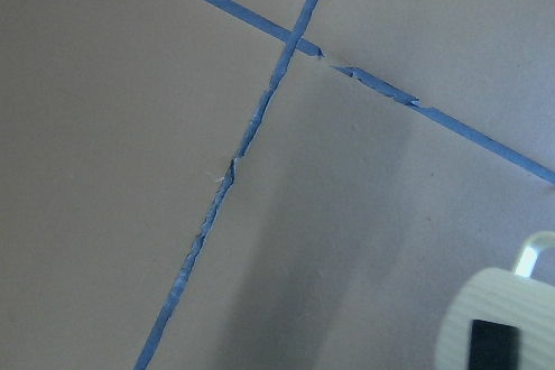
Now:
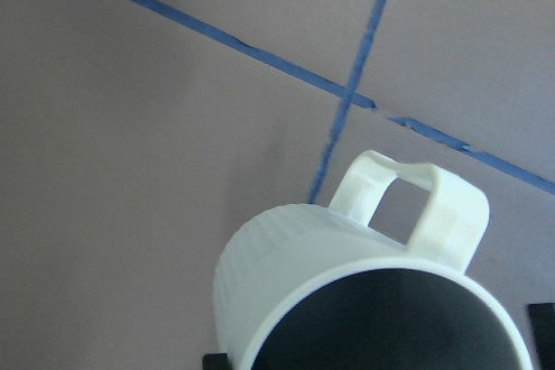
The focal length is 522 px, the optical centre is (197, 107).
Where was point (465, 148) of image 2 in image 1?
[413, 103]
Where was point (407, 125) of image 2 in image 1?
[354, 75]
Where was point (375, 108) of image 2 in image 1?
[321, 55]
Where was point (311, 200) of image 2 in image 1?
[243, 150]
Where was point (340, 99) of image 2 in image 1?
[284, 44]
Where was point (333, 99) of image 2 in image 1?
[277, 43]
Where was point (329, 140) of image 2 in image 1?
[269, 88]
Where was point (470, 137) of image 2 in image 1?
[419, 92]
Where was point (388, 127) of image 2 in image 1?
[334, 77]
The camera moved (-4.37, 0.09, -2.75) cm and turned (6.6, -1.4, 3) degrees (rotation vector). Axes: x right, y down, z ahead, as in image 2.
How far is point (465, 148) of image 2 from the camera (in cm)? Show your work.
Same point in image 1: (413, 103)
Lens distortion: small
Without the rotation = (413, 103) rotated by (-6.6, 1.4, -3) degrees = (430, 152)
Parallax in x = 430 - 465 = -35 px
Pixels from centre = 430 - 197 = 233 px
Depth = (focal length * move right - pixels from centre * move ahead) / parallax = (522 * (-4.37) - 233 * (-2.75)) / (-35) = (-2281.14 - (-640.75)) / (-35) = -1640.39 / (-35) = 46.9 cm
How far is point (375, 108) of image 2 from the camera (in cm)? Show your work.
Same point in image 1: (321, 55)
Lens distortion: small
Without the rotation = (321, 55) rotated by (-6.6, 1.4, -3) degrees = (333, 108)
Parallax in x = 333 - 375 = -42 px
Pixels from centre = 333 - 197 = 136 px
Depth = (focal length * move right - pixels from centre * move ahead) / parallax = (522 * (-4.37) - 136 * (-2.75)) / (-42) = (-2281.14 - (-374)) / (-42) = -1907.14 / (-42) = 45.4 cm
